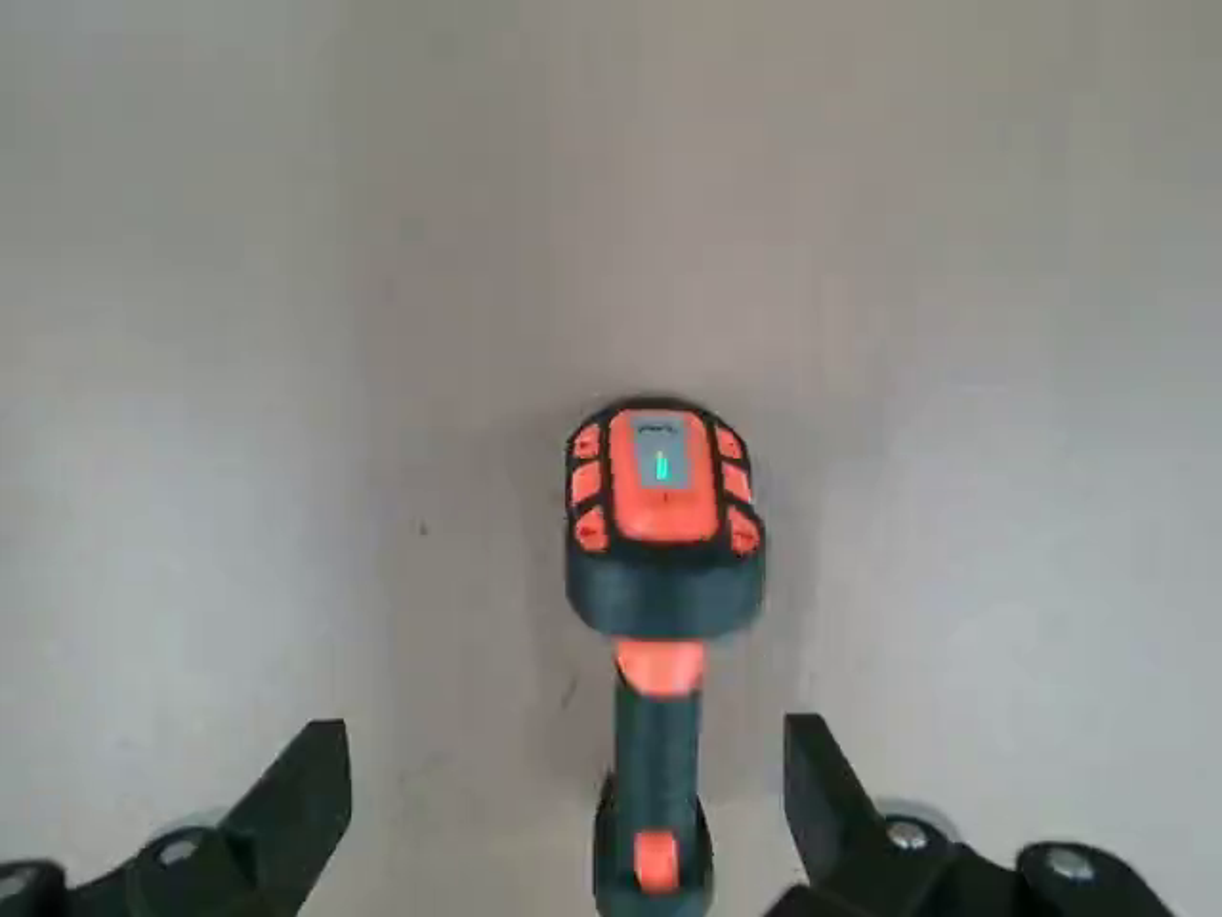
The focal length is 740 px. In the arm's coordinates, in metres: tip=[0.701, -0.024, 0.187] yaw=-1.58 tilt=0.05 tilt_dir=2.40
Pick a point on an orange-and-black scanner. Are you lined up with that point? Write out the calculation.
Orange-and-black scanner: at (663, 535)
Where the gripper would land: (597, 585)
Error right in the picture ≈ 0.022 m
Error up in the picture ≈ 0.016 m
Picture right, in the arm's axes = (cos(yaw), sin(yaw)) = (cos(-1.58), sin(-1.58)) = (-0.009, -1.000)
Picture up, in the arm's axes = (-sin(yaw), cos(yaw)) = (1.000, -0.009)
Move = error right * picture right + error up * picture up = 0.022 * (-0.009, -1.000) + 0.016 * (1.000, -0.009) = (0.016, -0.022) m
Goal = tip + move = (0.701, -0.024) + (0.016, -0.022) = (0.717, -0.046) m
Length of the move = sqrt(0.016^2 + (-0.022)^2) = 0.027 m
Lined up (within 0.02 m)? 0.027 >= 0.02, so no
